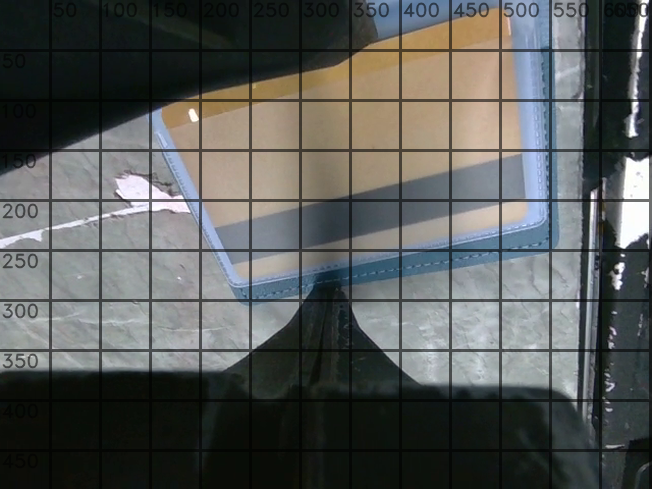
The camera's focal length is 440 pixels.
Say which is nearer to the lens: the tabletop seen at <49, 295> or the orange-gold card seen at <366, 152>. The orange-gold card
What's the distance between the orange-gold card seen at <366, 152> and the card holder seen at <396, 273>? Approximately 4.3 cm
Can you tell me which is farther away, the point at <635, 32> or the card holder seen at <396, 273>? The card holder seen at <396, 273>
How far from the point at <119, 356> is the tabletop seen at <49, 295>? Approximately 3.4 cm
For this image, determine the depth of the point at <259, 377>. Approximately 7.6 cm
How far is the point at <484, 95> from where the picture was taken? Approximately 10.7 cm
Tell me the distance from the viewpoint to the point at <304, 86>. Approximately 10.9 cm
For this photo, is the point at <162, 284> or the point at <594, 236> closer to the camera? The point at <594, 236>
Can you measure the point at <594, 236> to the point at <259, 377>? Approximately 11.3 cm
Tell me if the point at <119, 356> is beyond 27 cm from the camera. Nope
